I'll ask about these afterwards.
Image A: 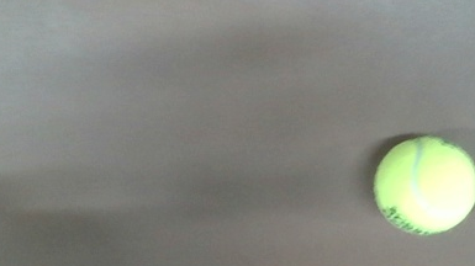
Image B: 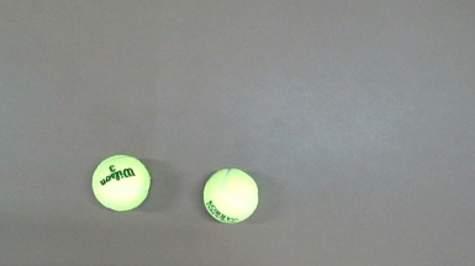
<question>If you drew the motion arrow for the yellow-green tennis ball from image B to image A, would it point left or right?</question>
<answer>Right</answer>
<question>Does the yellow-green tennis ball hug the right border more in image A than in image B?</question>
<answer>Yes</answer>
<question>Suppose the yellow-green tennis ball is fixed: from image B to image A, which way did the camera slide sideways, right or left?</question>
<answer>Left</answer>
